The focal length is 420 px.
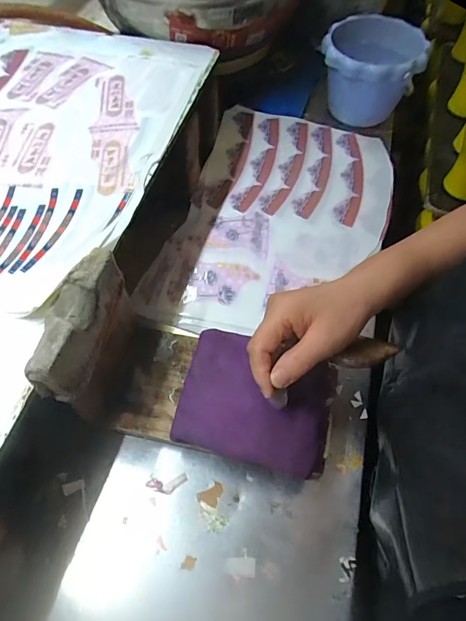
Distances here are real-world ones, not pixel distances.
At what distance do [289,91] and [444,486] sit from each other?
0.911 meters

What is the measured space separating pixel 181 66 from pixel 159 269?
28.1 cm

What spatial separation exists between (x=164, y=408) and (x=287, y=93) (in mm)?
816

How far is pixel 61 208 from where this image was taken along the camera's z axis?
0.426m

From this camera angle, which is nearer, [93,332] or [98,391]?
[93,332]

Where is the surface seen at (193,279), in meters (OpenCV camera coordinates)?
(-0.051, -0.039, 0.531)

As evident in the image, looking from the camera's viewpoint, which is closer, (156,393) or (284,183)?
(156,393)

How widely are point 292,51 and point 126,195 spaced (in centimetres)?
59.0

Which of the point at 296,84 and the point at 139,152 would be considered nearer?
the point at 139,152

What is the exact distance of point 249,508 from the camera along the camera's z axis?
1.310 feet

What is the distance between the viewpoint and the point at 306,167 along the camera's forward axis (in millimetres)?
653

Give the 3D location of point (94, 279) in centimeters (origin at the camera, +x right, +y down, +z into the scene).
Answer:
(-11.3, -2.6, 34.0)

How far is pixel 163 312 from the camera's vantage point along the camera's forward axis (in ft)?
1.654

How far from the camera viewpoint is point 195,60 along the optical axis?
581mm

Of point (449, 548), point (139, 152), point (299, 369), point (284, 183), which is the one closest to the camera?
point (449, 548)

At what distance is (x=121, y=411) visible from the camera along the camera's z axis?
0.424 meters

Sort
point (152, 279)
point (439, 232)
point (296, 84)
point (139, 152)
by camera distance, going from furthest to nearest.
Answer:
point (296, 84), point (152, 279), point (139, 152), point (439, 232)

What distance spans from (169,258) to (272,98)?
22.43 inches

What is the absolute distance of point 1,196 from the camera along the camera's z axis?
432 millimetres

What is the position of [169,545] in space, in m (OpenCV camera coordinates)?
(-0.060, 0.220, 0.388)

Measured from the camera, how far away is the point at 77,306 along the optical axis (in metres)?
0.339

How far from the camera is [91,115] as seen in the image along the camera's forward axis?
0.498m

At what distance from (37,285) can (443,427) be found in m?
0.349
